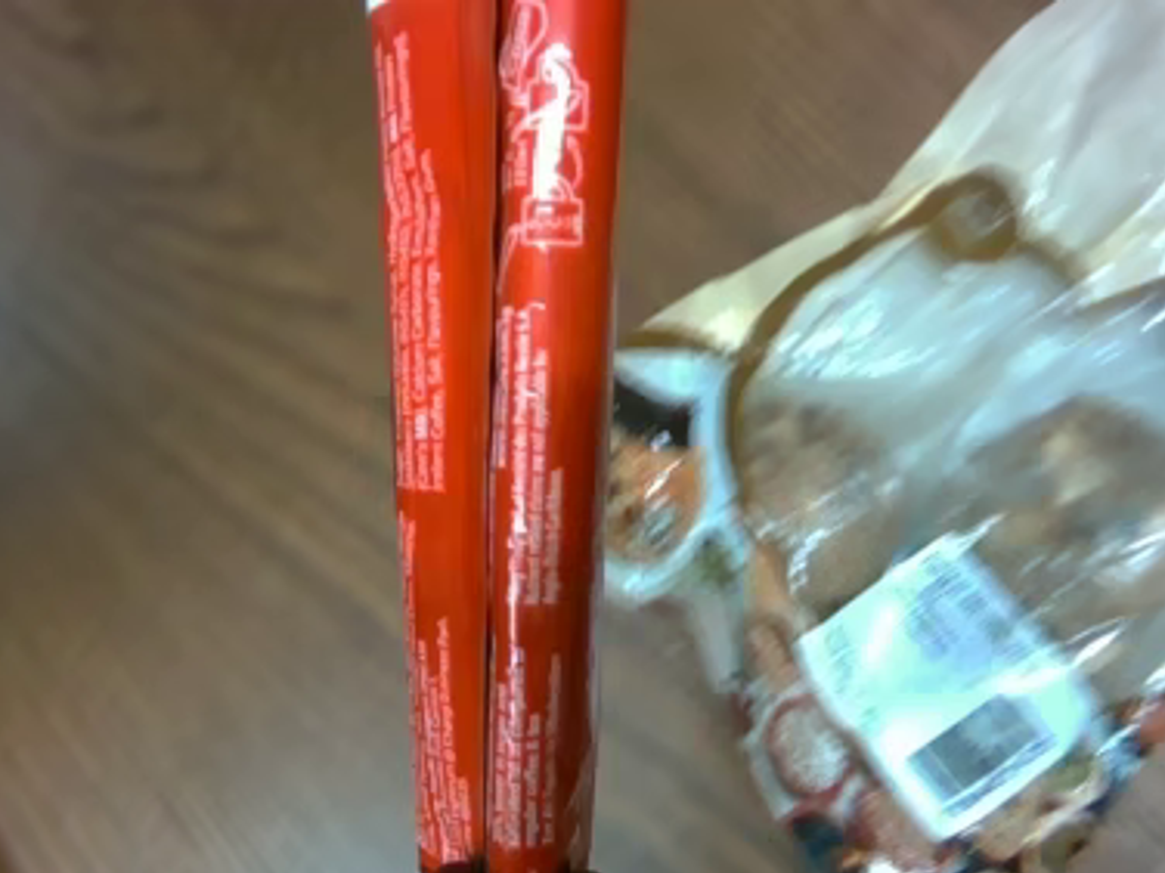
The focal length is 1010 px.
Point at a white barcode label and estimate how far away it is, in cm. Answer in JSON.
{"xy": [955, 691], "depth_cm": 19.3}
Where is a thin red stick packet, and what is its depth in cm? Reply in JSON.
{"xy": [562, 506], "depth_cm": 8.0}
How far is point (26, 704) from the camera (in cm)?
29.8
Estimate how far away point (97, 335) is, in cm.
30.5
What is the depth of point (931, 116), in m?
0.237
